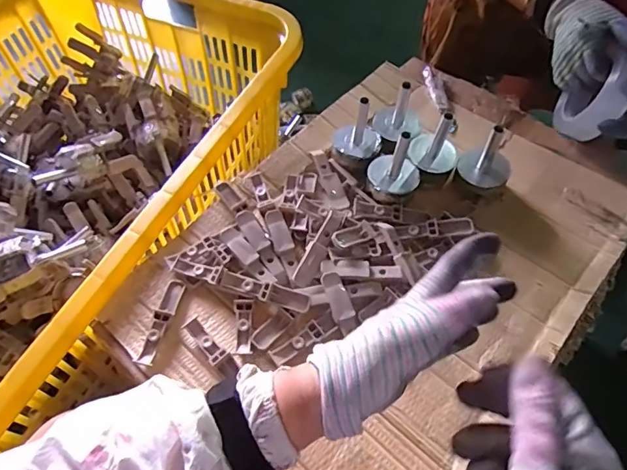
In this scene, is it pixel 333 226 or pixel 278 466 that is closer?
pixel 278 466

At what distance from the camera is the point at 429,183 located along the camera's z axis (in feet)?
1.963

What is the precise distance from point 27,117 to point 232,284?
0.585m

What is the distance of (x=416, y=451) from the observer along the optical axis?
17.14 inches

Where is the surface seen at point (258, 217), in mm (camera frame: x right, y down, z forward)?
(-69, -21, 572)

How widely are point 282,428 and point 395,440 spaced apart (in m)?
0.190

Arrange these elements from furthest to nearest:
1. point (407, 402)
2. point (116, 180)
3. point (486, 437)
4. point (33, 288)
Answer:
1. point (116, 180)
2. point (33, 288)
3. point (407, 402)
4. point (486, 437)

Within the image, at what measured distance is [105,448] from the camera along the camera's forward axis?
0.906 feet

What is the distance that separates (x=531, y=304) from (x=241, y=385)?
36.2cm

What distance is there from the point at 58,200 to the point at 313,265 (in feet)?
1.676

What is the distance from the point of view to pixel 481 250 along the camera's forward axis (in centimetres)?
35.8

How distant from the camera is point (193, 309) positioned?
0.494m

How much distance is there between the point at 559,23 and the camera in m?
0.635

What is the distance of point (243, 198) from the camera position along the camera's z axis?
56.5cm

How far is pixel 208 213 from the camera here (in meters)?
0.565

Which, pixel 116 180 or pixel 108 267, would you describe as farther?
pixel 116 180

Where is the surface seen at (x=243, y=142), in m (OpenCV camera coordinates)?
(-0.117, -0.153, 0.758)

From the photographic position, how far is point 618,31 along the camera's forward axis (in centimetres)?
58.5

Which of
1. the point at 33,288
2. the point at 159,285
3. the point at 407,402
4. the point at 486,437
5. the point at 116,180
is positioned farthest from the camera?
the point at 116,180

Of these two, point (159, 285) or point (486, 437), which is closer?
point (486, 437)

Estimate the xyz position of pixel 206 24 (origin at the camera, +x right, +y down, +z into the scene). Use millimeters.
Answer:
(-199, -390, 846)

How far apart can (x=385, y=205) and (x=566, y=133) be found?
0.896 ft

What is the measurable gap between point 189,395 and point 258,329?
7.27 inches
